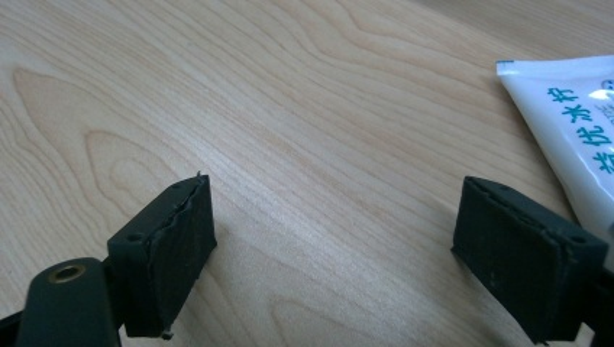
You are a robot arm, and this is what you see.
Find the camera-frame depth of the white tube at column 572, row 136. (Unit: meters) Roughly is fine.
0.10 m.

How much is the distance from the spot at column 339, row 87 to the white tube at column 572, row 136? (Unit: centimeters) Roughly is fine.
8 cm.

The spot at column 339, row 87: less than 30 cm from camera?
Yes.

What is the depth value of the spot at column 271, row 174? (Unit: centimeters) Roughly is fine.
11 cm.

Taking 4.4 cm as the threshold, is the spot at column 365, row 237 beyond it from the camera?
Yes.

